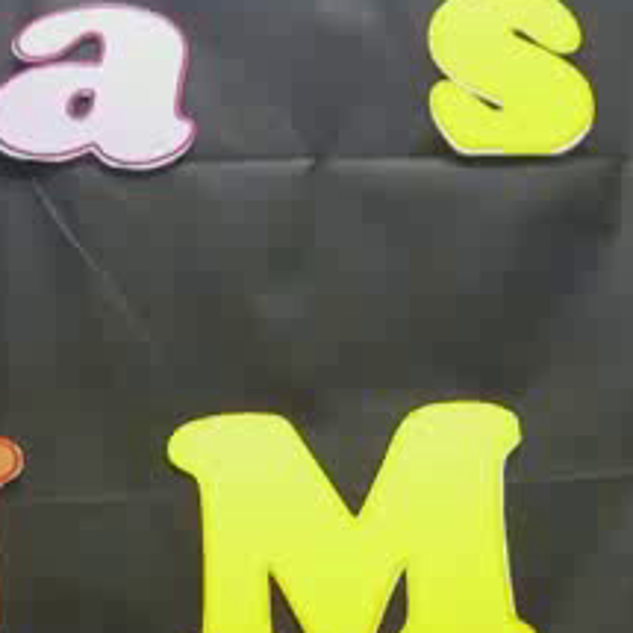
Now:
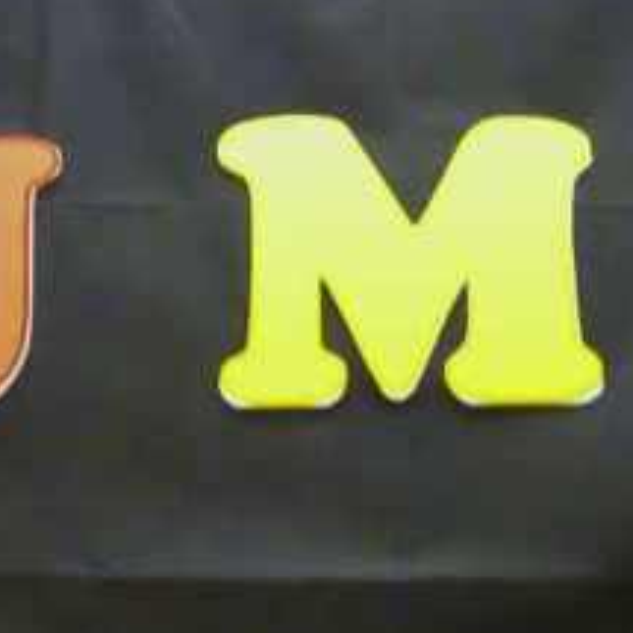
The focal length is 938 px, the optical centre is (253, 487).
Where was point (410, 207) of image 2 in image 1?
[351, 500]
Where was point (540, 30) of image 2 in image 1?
[469, 307]
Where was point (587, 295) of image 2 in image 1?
[519, 569]
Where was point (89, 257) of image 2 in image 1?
[51, 554]
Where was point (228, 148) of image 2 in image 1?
[178, 447]
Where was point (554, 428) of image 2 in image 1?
out of view
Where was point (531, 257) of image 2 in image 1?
[466, 539]
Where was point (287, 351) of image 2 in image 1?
out of view
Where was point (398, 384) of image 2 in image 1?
out of view
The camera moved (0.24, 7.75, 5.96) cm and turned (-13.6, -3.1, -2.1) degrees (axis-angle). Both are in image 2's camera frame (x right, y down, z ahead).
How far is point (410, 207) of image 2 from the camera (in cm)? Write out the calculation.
In image 1: (351, 500)
Lens distortion: too large to triangulate
Depth by eye ≈ 72.9 cm
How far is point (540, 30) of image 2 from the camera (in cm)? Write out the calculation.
In image 1: (469, 307)
Lens distortion: too large to triangulate
Depth by eye ≈ 69.1 cm
